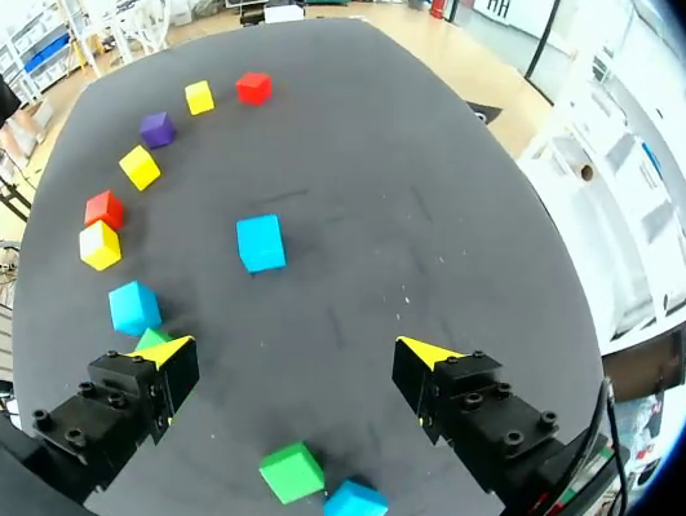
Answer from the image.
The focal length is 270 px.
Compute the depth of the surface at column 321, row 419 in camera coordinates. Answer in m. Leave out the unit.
0.168
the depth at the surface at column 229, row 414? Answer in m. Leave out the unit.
0.159
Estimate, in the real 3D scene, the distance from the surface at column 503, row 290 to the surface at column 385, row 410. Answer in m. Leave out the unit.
0.150
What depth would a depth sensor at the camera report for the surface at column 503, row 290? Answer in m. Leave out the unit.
0.225
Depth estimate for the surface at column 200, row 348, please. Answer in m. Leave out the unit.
0.175
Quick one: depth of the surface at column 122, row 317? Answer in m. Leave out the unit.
0.145
